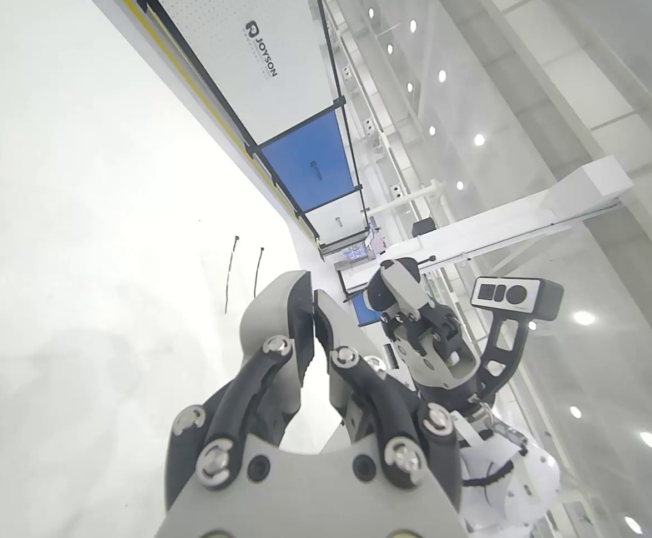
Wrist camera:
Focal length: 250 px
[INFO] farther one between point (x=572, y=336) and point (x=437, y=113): point (x=437, y=113)
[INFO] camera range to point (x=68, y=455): 0.12 metres
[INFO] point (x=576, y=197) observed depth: 2.54 metres
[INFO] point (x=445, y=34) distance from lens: 3.76 metres
